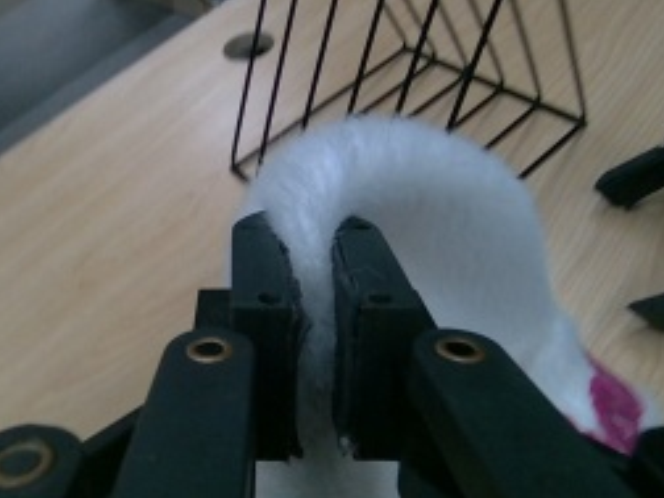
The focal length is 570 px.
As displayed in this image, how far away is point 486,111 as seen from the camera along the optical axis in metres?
0.43

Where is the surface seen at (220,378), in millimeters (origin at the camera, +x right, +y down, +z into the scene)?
(-13, 15, 65)

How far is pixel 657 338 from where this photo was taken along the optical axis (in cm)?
31.3

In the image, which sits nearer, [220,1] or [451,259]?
[451,259]

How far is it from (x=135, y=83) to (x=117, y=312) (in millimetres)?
257

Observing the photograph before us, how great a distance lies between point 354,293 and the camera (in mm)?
83

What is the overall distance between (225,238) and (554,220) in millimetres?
203

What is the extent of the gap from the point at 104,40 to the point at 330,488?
1890 mm

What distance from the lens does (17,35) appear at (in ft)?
5.91

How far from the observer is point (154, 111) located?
0.48 meters

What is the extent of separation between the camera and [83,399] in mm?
315

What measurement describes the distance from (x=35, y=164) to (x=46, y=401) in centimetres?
22.7

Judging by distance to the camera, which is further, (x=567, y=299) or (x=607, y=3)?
(x=607, y=3)

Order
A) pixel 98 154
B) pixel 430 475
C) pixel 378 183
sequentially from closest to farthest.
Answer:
pixel 430 475 < pixel 378 183 < pixel 98 154

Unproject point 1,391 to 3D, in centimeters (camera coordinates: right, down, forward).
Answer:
(-19.9, 8.6, 32.1)

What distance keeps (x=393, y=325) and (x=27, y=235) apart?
1.300 feet

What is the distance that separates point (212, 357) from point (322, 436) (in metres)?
0.04

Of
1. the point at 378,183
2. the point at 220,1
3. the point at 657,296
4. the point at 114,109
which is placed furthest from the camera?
the point at 220,1

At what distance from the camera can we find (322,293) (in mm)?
97

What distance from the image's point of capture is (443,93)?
1.456ft

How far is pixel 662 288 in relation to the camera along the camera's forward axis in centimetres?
33.1

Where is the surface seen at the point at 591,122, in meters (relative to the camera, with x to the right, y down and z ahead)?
(0.172, -0.086, 0.412)

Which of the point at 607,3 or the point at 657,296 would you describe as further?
the point at 607,3
